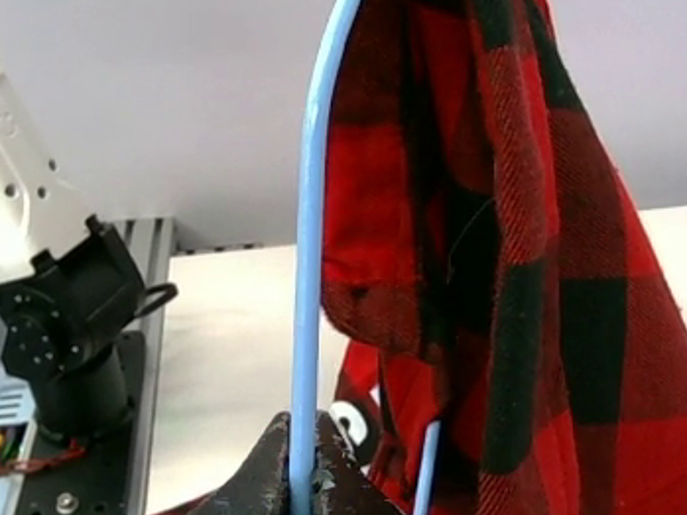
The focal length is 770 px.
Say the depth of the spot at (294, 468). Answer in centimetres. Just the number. 11.3
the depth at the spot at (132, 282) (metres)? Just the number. 0.497
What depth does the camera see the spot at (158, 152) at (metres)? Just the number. 0.778
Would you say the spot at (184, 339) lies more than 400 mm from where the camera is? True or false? True
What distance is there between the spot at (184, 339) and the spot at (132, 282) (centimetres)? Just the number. 15.1
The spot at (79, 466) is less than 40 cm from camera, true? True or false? False
